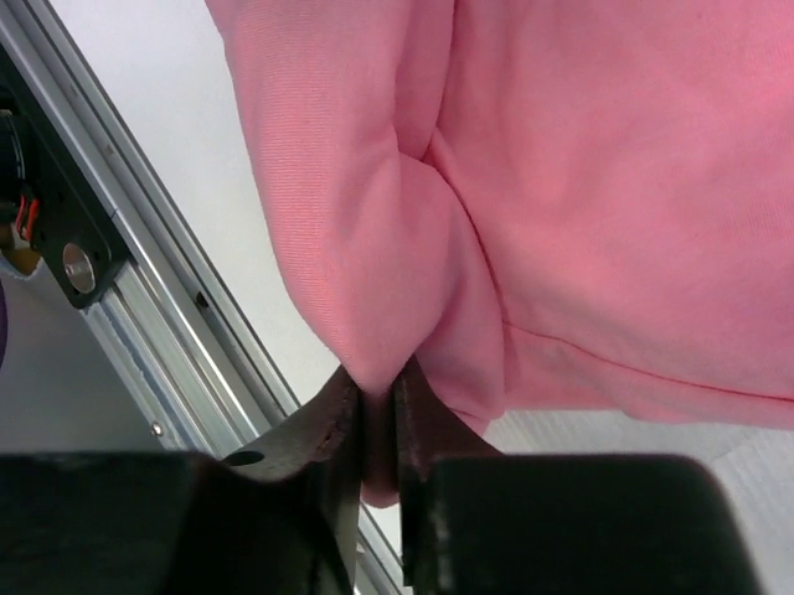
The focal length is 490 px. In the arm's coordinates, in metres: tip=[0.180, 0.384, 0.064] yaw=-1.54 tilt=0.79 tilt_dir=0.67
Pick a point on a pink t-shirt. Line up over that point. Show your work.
Pink t-shirt: at (534, 195)
Spot straight below the gripper: (426, 337)
Offset right in the image ~ 0.036 m
Offset up in the image ~ 0.049 m
Image right, in the arm's axes = (cos(yaw), sin(yaw)) = (cos(-1.54), sin(-1.54)) = (0.031, -1.000)
Image up, in the arm's axes = (-sin(yaw), cos(yaw)) = (1.000, 0.031)
Move = offset right * image right + offset up * image up = 0.036 * (0.031, -1.000) + 0.049 * (1.000, 0.031) = (0.050, -0.034) m
Target = tip + move = (0.180, 0.384) + (0.050, -0.034) = (0.230, 0.350) m
Distance to move = sqrt(0.050**2 + (-0.034)**2) = 0.060 m
Lined up before the move (within 0.02 m)? 0.060 >= 0.02, so no
